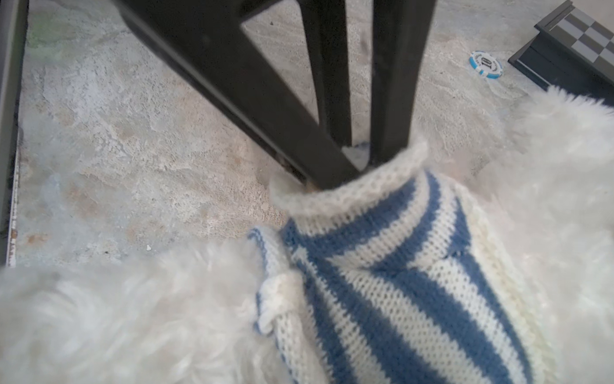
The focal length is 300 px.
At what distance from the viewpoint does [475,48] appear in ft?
1.213

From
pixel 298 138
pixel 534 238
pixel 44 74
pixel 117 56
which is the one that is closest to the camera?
pixel 298 138

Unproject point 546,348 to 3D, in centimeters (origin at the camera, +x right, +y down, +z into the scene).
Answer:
(7.7, 4.7, 8.6)

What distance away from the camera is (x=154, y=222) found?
17.6cm

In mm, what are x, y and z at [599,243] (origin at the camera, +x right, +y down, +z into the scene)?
(97, 16, 94)

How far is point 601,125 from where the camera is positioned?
0.112 m

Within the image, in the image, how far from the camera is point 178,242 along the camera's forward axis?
17.2cm

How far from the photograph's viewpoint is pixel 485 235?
93mm

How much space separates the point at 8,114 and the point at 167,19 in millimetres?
221

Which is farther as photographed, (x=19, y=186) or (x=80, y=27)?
(x=80, y=27)

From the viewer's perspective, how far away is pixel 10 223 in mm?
163

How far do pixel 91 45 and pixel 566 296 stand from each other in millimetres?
317

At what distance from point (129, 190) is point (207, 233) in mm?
54

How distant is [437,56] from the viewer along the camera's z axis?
341 mm

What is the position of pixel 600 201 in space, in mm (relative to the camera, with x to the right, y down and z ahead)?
(101, 3, 99)

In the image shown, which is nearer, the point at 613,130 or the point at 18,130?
the point at 613,130

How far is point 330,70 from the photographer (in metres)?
0.104

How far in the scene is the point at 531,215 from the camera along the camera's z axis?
103 millimetres

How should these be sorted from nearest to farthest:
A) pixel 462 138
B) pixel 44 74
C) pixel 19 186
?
pixel 19 186 < pixel 44 74 < pixel 462 138

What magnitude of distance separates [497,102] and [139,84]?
0.331m

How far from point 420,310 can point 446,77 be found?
304 mm

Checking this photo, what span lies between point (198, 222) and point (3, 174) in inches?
4.29

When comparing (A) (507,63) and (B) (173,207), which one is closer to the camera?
(B) (173,207)
